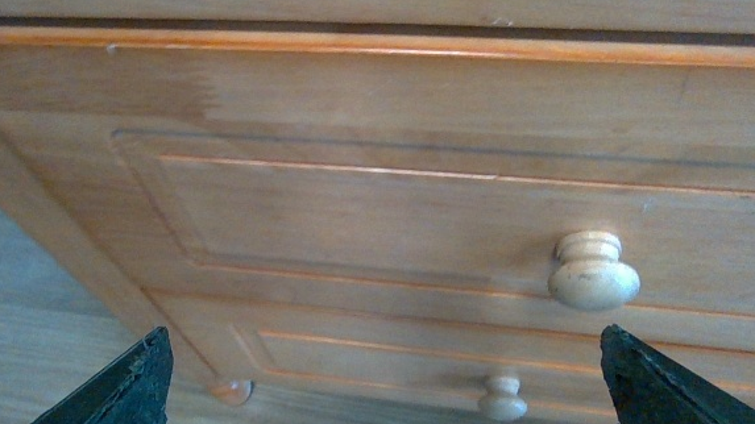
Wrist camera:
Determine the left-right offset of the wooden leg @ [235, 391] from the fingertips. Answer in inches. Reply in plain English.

To line the gripper up with the wooden leg @ [235, 391], it needs to move 3.7 inches to the left.

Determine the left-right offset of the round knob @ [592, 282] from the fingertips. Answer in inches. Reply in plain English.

To line the gripper up with the round knob @ [592, 282], it needs to move 2.6 inches to the right.

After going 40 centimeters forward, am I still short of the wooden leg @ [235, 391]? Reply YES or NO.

NO

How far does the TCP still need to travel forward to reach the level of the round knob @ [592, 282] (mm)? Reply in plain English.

Ignoring sideways offset, the round knob @ [592, 282] is ahead of the fingertips along the gripper's pointing direction by 45 millimeters.

